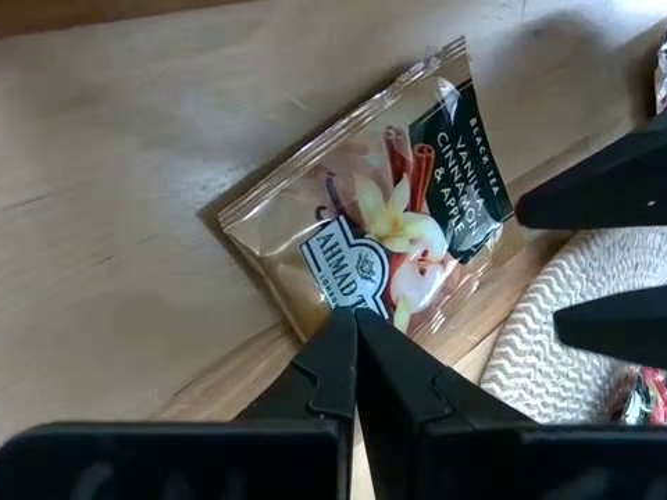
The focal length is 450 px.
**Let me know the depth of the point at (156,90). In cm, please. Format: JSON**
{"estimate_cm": 6.1}

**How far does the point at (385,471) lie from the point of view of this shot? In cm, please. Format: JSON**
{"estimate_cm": 7.6}

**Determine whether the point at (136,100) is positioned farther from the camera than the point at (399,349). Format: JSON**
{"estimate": false}

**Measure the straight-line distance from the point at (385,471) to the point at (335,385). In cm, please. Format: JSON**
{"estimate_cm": 2.1}

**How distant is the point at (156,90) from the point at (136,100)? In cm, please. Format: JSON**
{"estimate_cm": 0.3}

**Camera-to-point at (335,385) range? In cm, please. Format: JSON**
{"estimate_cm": 6.8}

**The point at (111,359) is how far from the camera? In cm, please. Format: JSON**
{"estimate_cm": 6.4}

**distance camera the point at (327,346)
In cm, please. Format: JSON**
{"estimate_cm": 8.2}

